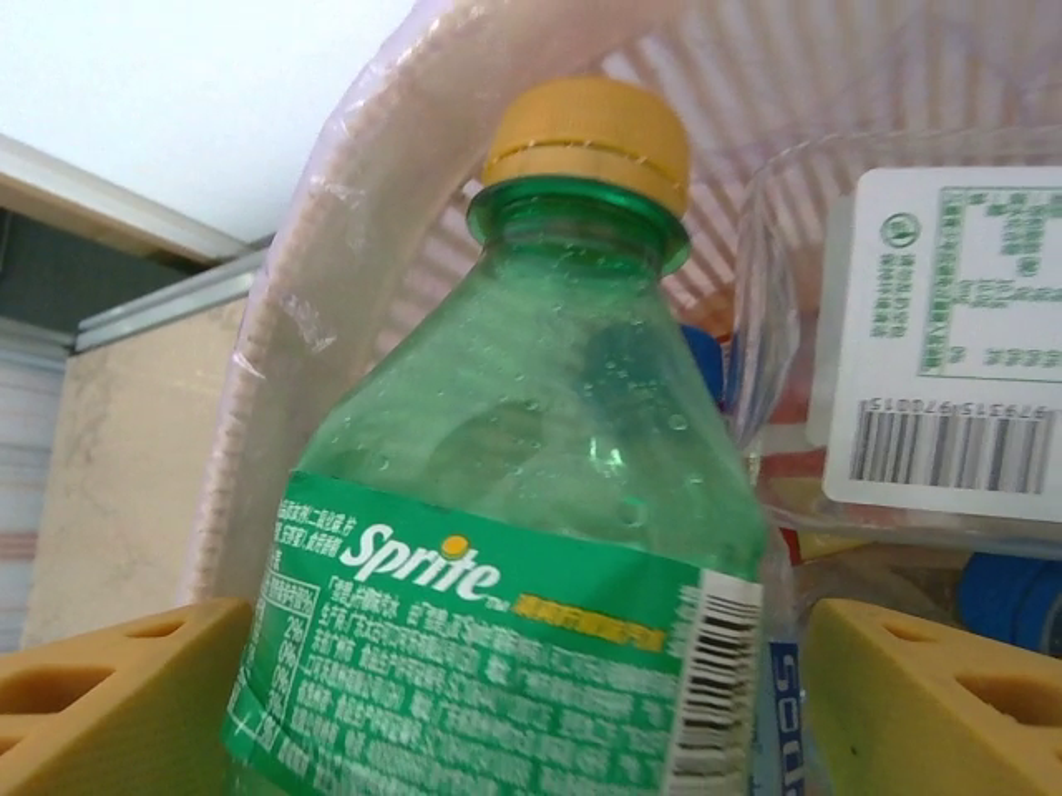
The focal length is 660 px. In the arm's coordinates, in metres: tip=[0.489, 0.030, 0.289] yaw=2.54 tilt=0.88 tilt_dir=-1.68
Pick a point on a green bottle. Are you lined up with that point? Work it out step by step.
Green bottle: at (565, 499)
Spot straight below the gripper: (532, 629)
Error right in the image ≈ 0.019 m
Error up in the image ≈ 0.015 m
Image right, in the arm's axes = (cos(yaw), sin(yaw)) = (cos(2.54), sin(2.54)) = (-0.824, 0.566)
Image up, in the arm's axes = (-sin(yaw), cos(yaw)) = (-0.566, -0.824)
Move = error right · image right + error up · image up = 0.019 · (-0.824, 0.566) + 0.015 · (-0.566, -0.824) = (-0.024, -0.002) m
Target = tip + move = (0.489, 0.030) + (-0.024, -0.002) = (0.465, 0.028) m
Distance to move = √((-0.024)² + (-0.002)²) = 0.024 m
Lined up (within 0.02 m)? 0.024 ≥ 0.02, so no
